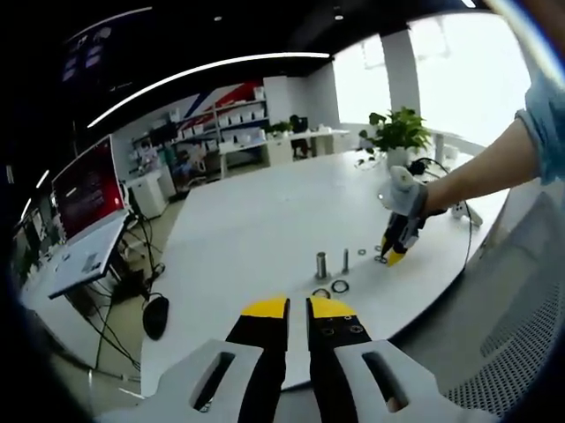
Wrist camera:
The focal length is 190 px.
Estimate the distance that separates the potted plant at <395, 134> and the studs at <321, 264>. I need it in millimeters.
roughly 860 mm
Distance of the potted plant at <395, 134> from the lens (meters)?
roughly 0.823 m
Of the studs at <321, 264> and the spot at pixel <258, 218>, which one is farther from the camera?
the spot at pixel <258, 218>
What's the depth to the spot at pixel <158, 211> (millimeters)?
roughly 2895 mm
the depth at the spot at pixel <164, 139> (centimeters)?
roughly 313.3 cm
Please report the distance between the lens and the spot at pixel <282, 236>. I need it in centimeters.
roughly 51.4 cm
